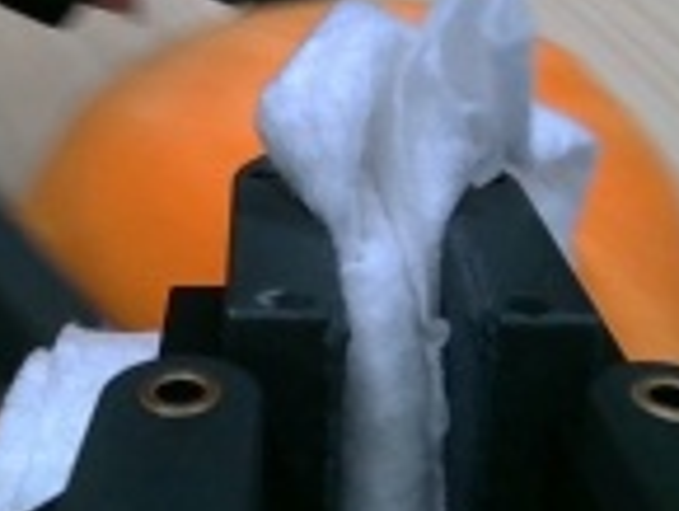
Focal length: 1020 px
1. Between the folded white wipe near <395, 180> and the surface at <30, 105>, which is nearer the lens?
Closer: the folded white wipe near <395, 180>
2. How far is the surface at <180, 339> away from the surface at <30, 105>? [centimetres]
It's about 22.4 cm.
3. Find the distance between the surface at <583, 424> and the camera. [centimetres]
Estimated at 7.2 cm.
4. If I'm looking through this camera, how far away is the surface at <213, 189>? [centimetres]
11.5 cm.
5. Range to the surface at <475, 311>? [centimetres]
That's 7.8 cm.
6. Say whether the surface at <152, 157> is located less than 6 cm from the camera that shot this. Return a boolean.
false
